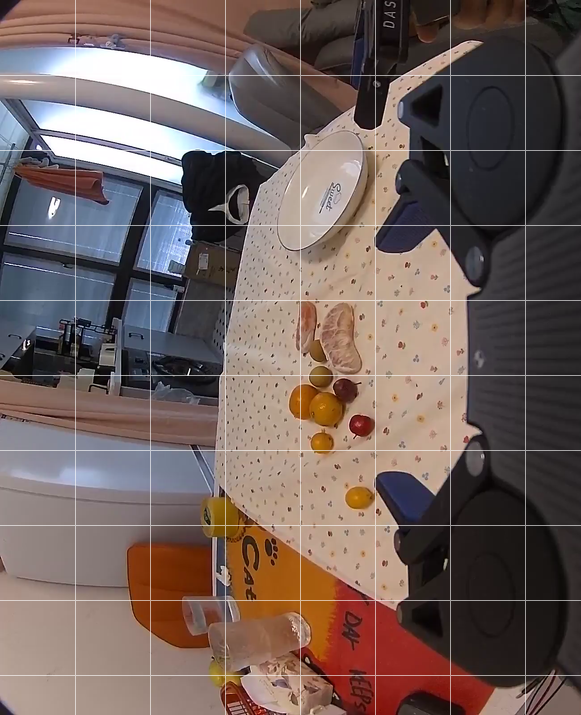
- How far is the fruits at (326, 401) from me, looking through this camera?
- approx. 37.2 cm
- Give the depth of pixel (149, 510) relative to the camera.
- approx. 94.9 cm
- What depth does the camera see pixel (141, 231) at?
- approx. 251.7 cm
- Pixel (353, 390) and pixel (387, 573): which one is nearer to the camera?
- pixel (387, 573)
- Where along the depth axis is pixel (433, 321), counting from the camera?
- approx. 29.7 cm
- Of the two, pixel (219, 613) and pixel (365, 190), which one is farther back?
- pixel (219, 613)
